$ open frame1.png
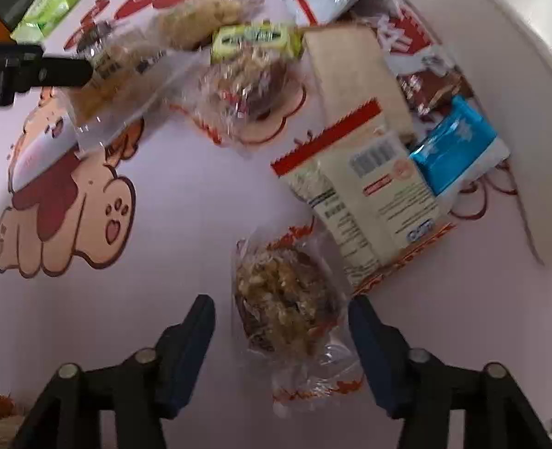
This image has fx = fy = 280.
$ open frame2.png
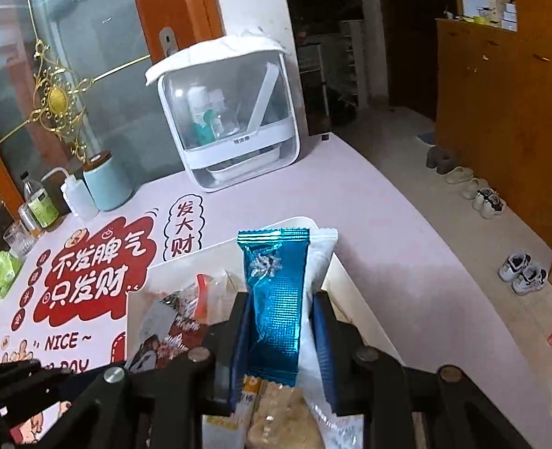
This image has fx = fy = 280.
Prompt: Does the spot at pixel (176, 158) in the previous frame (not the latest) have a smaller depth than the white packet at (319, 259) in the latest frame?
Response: No.

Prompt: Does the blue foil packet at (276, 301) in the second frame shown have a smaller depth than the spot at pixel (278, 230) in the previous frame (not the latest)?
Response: Yes.

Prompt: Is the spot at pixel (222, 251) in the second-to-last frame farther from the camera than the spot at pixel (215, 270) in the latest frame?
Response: No.

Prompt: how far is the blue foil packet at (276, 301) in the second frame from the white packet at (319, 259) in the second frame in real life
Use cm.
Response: 2.7 centimeters.

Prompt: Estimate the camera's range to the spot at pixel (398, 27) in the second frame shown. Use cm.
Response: 216.2 centimeters.

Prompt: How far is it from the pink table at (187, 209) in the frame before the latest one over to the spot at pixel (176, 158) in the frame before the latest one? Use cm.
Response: 3.7 centimeters.

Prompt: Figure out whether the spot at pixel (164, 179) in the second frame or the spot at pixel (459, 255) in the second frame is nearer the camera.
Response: The spot at pixel (164, 179) in the second frame.

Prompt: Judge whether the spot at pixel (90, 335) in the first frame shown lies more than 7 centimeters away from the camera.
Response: Yes.

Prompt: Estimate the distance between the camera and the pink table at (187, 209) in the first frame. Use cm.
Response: 16.3 centimeters.

